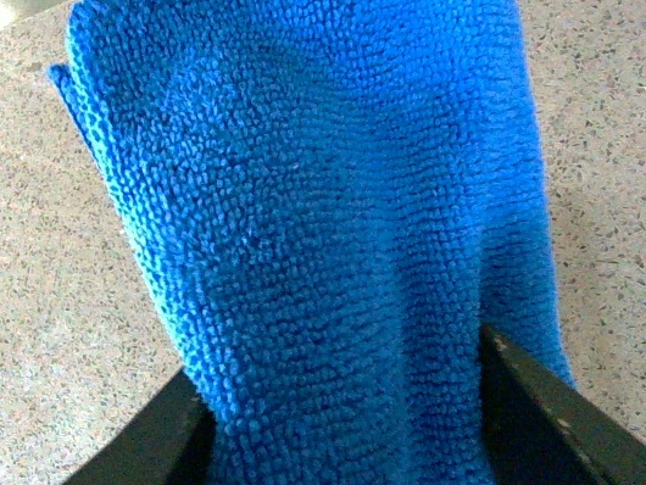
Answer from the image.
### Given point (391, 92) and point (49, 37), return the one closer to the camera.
point (391, 92)

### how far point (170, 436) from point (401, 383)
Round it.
around 4 cm

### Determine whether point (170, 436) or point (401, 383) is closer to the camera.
point (170, 436)

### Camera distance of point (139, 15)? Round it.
around 8 cm

